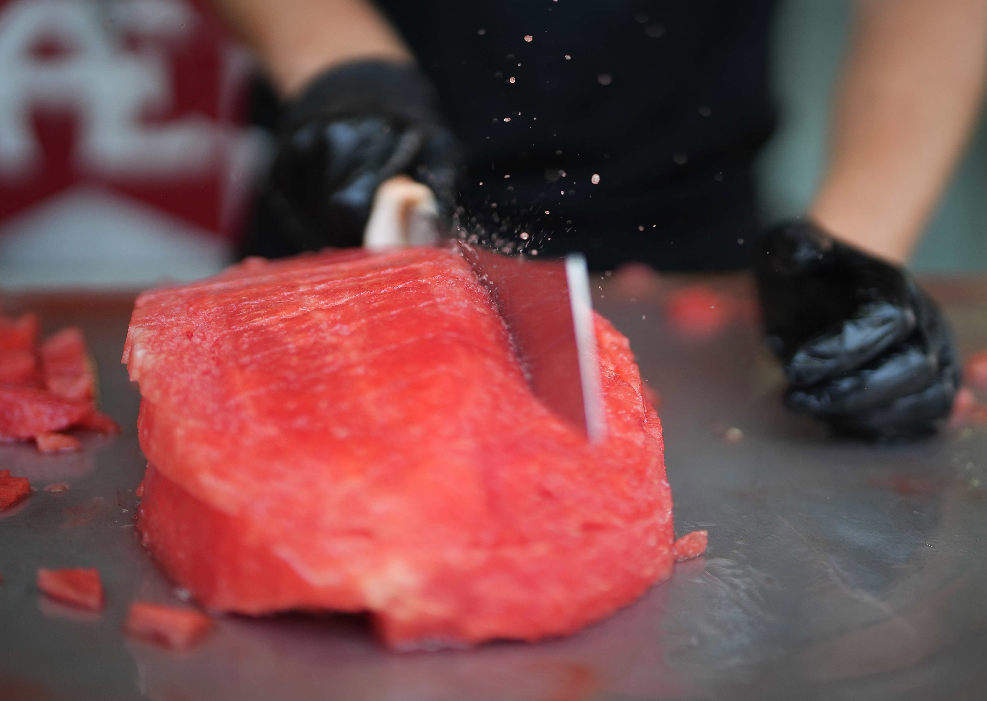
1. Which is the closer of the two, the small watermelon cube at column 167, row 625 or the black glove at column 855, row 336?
The small watermelon cube is in front.
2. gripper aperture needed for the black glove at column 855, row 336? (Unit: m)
Approximately 0.101 m.
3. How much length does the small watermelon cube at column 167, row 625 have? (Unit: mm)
34 mm, roughly.
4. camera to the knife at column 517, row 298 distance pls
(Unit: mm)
I'd estimate 599 mm.
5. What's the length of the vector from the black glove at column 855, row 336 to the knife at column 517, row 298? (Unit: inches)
Around 9.3 in.
